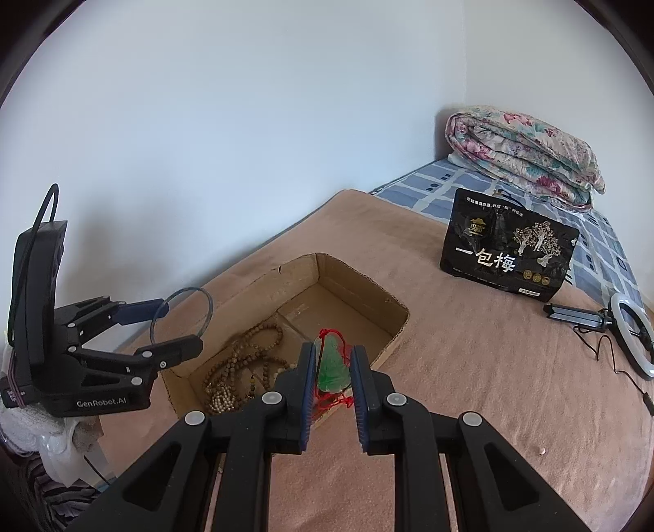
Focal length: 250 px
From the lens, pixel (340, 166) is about 0.57 m away.
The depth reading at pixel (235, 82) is 0.28 m.
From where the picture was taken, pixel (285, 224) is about 0.52 m away.
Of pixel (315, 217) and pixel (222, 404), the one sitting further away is pixel (315, 217).
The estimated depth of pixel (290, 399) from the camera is 0.08 m.
